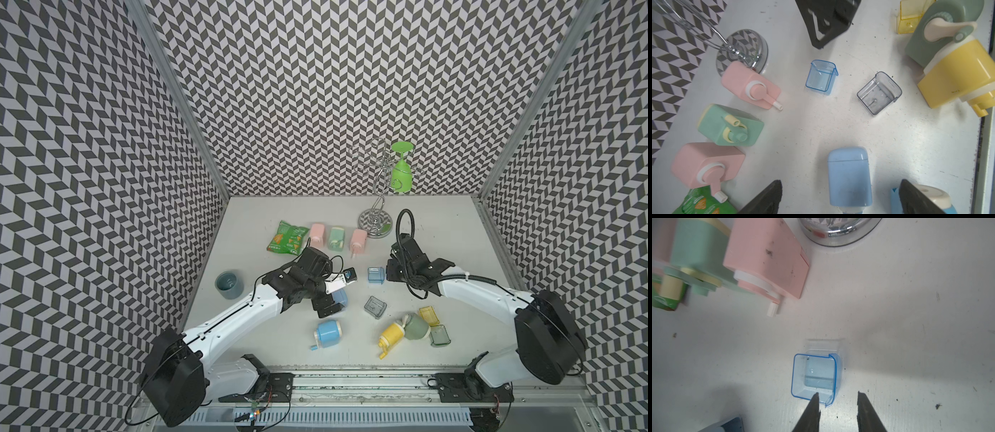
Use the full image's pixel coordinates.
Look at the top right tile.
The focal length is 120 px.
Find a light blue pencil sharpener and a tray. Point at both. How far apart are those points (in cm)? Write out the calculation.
Light blue pencil sharpener: at (849, 175), depth ~ 14.4 cm
Tray: at (822, 76), depth ~ 27.0 cm
Offset in the image plane ~ 15.2 cm
Depth offset = 27.0 - 14.4 = 12.6 cm
Total distance = sqrt(offset in the image plane**2 + depth offset**2) = sqrt(15.2**2 + 12.6**2) = 19.7 cm
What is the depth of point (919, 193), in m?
0.07
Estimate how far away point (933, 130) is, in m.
0.20
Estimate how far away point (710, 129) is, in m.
0.20
